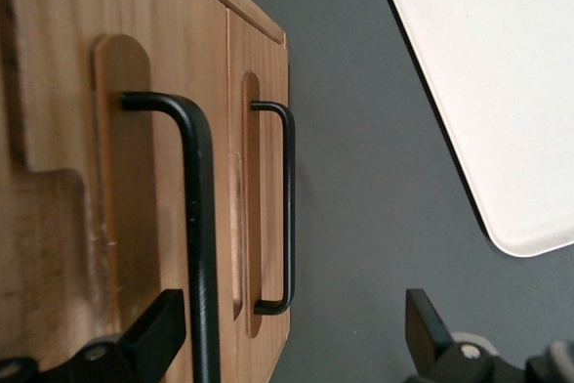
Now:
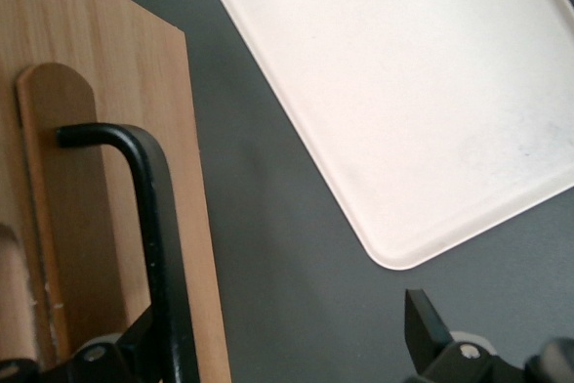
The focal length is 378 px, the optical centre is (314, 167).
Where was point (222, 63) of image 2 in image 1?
[366, 30]
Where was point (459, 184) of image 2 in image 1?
out of view
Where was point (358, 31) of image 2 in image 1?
[517, 14]
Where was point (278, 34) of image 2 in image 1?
[431, 8]
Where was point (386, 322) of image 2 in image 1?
[493, 306]
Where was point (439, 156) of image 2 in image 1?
out of view
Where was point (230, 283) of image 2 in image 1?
[341, 250]
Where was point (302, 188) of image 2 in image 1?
[430, 165]
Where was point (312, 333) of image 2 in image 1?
hidden
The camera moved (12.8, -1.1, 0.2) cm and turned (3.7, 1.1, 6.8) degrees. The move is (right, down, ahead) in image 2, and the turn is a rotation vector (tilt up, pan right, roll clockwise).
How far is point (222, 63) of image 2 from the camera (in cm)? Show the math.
Match in image 1: (366, 30)
Lens distortion: small
Corrected for the turn = (366, 30) rotated by (-3.7, -1.1, -6.8) degrees = (343, 53)
Disparity in x = 343 − 222 = 121 px
Pixels from centre = 343 − 314 = 29 px
Depth = (focal length × move right − pixels from centre × move ahead) ÷ disparity = (378 × 12.8 − 29 × 0.2) ÷ 121 = (4838.4 − 5.8) ÷ 121 = 4832.6 ÷ 121 = 39.9 cm
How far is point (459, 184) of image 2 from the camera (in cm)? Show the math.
Match in image 1: out of view, so can't triangulate
Estimated depth ≈ 36.8 cm
